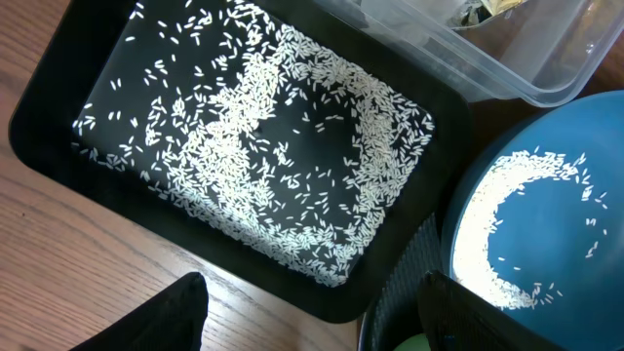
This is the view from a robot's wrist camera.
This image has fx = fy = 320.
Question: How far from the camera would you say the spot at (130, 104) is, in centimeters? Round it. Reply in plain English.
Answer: The camera sees the spot at (130, 104) at a depth of 24 centimeters.

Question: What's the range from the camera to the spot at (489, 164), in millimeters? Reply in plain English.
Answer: Seen from the camera, the spot at (489, 164) lies at a depth of 214 millimeters.

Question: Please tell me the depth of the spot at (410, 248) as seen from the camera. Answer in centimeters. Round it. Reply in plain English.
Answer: The z-distance from the camera to the spot at (410, 248) is 26 centimeters.

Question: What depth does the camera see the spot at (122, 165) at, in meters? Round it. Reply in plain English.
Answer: The spot at (122, 165) has a depth from the camera of 0.25 meters.

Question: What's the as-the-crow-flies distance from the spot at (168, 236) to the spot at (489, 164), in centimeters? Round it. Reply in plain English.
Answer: The spot at (168, 236) and the spot at (489, 164) sit about 23 centimeters from each other.

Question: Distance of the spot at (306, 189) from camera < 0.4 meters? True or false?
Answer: True.

